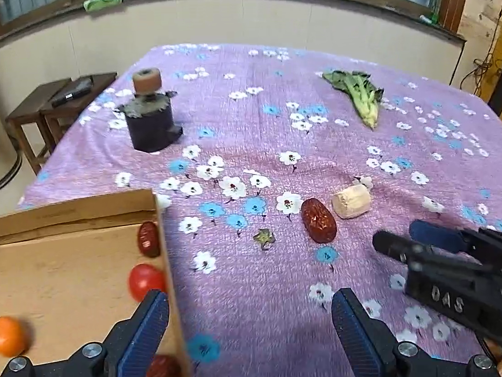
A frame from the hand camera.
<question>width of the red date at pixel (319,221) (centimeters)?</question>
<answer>around 2.7 centimeters</answer>
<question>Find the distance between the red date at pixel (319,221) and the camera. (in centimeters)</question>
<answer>around 23.7 centimeters</answer>
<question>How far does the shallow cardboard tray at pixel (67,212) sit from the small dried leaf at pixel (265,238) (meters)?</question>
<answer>around 0.179 meters</answer>
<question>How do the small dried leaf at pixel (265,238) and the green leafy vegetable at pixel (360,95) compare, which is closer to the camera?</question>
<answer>the small dried leaf</answer>
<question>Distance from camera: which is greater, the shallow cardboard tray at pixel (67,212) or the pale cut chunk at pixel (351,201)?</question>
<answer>the pale cut chunk</answer>
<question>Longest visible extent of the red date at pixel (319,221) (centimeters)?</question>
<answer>around 4.5 centimeters</answer>
